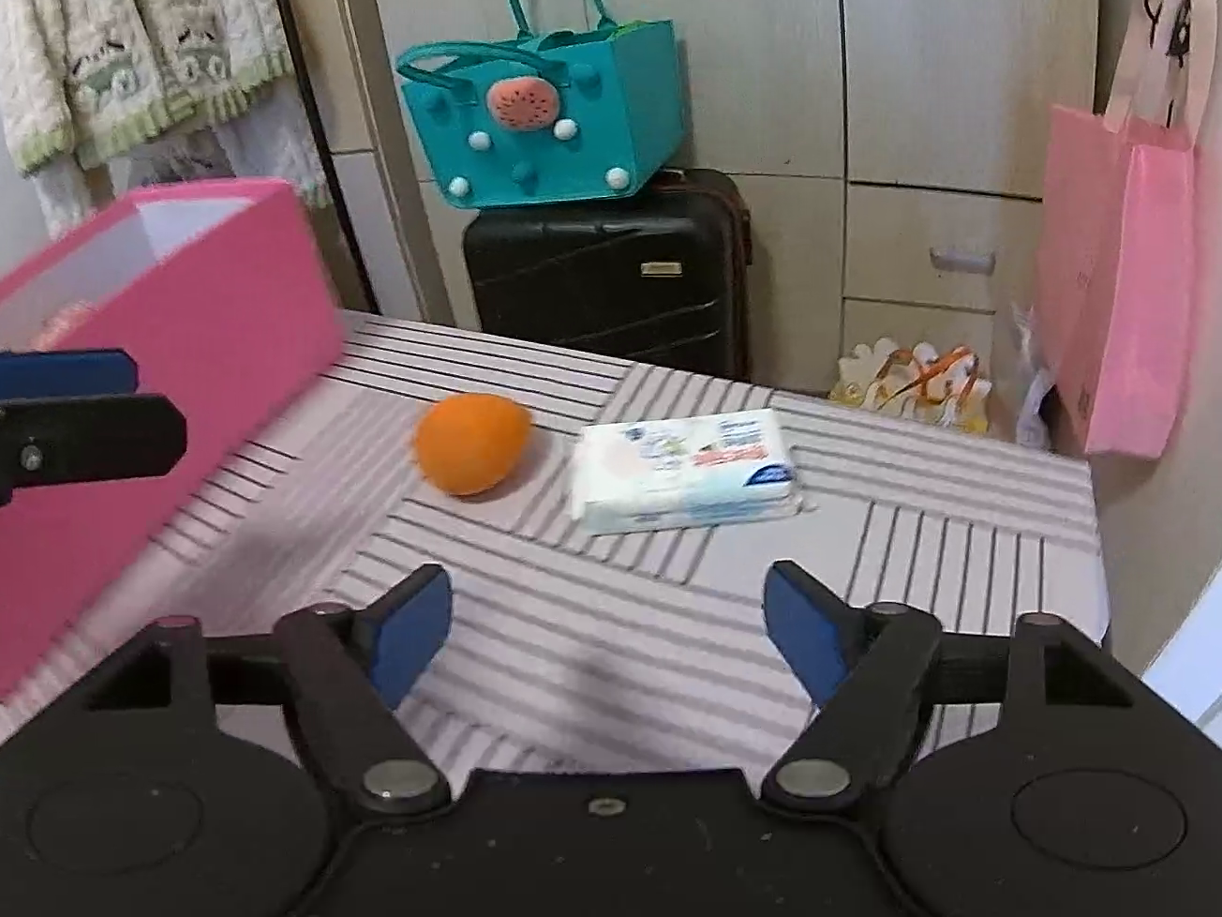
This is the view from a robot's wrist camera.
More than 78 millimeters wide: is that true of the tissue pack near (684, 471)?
no

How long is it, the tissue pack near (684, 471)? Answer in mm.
I'd put the tissue pack near (684, 471) at 82 millimeters.

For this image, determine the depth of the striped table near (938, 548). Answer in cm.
I'd say 23.4 centimeters.

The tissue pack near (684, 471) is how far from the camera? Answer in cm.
25.3 centimeters from the camera.

